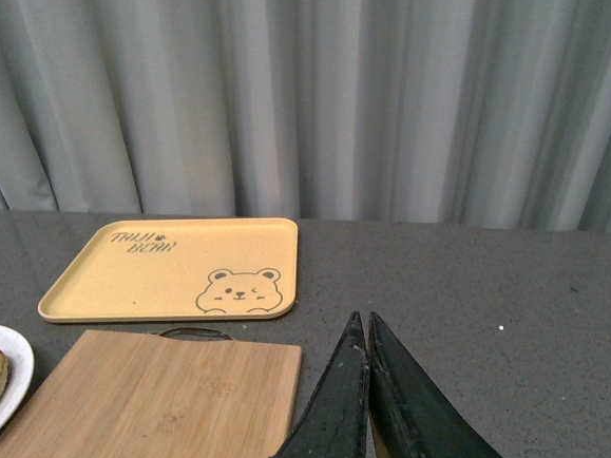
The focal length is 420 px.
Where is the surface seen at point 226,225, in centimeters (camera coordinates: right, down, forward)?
(-13.1, -0.6, 70.3)

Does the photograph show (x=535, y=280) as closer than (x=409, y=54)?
Yes

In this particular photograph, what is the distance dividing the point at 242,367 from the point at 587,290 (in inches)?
17.70

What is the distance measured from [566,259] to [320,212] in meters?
0.388

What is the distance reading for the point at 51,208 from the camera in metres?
0.757

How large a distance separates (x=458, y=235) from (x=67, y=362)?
1.821 ft

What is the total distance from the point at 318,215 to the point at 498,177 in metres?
0.304

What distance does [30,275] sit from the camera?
0.598 metres

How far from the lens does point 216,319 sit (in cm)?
50.0

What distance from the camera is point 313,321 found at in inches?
19.58

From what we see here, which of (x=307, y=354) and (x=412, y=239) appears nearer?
(x=307, y=354)

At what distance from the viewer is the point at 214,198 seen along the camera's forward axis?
0.711 m

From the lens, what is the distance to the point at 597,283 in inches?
21.48

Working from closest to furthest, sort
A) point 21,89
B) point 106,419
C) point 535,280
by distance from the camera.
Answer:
1. point 106,419
2. point 535,280
3. point 21,89

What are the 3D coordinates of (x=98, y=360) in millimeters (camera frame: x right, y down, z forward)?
(-214, 136, 439)

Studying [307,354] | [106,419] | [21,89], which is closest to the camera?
[106,419]

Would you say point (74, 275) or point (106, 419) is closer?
point (106, 419)

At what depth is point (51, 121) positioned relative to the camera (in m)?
0.659

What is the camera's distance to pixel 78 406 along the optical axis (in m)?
0.392

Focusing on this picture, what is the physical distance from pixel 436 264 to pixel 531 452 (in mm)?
281

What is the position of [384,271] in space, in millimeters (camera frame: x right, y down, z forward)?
(110, 59, 579)

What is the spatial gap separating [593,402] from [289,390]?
0.290m

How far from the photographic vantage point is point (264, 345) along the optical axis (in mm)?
441
